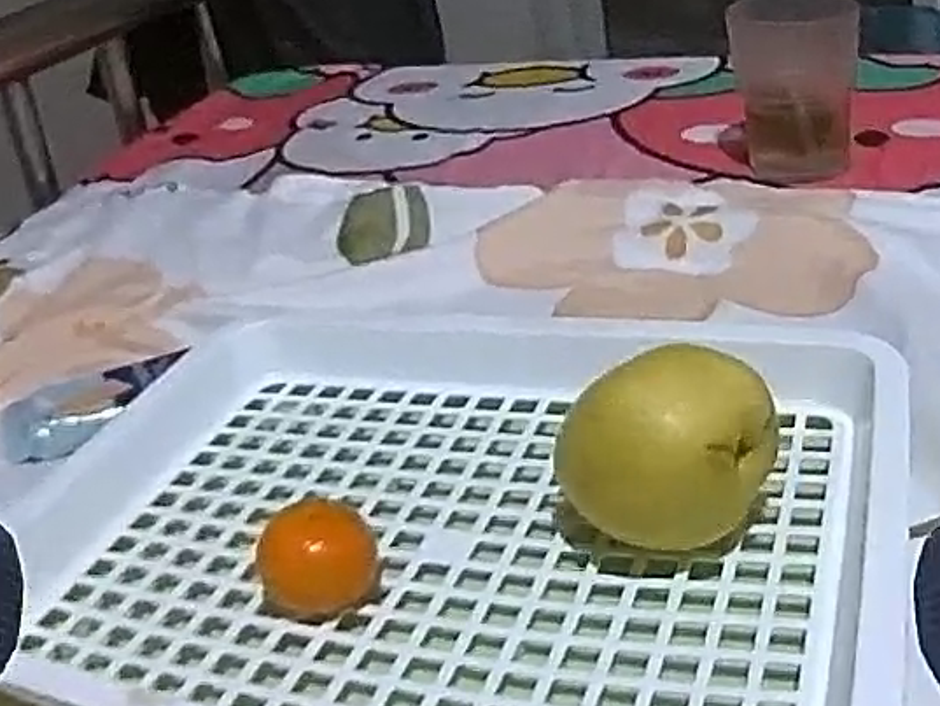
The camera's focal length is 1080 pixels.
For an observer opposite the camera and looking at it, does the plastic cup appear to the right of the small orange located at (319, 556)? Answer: no
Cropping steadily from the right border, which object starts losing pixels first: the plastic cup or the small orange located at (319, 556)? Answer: the plastic cup
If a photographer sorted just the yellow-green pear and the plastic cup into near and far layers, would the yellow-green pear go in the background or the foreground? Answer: the foreground
